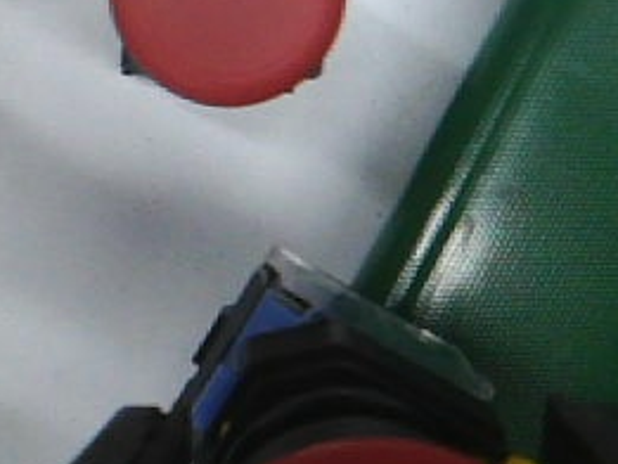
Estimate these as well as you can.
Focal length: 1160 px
Q: does the camera sit more than 440 mm from the spot at pixel 202,110
A: no
Q: Find the real distance, not the image one, between the spot at pixel 245,119 and the spot at pixel 202,110.
A: approximately 10 mm
Q: distance from camera to the spot at pixel 245,119?
A: approximately 264 mm
Q: Between the spot at pixel 493,282 and the spot at pixel 219,410, what's closest to the camera?
A: the spot at pixel 219,410
Q: how far apart the spot at pixel 493,282 and the spot at pixel 164,183
A: approximately 91 mm
